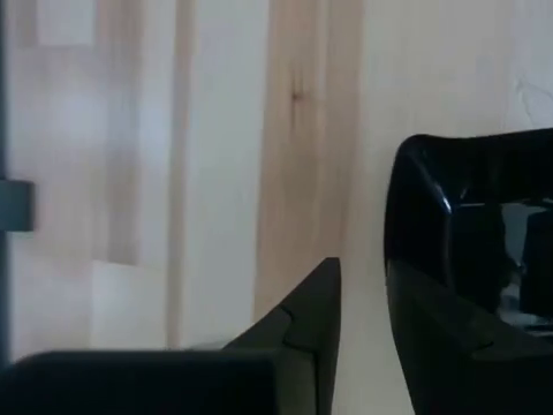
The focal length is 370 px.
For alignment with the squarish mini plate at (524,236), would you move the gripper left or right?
right
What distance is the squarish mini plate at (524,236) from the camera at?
around 11.9 centimetres
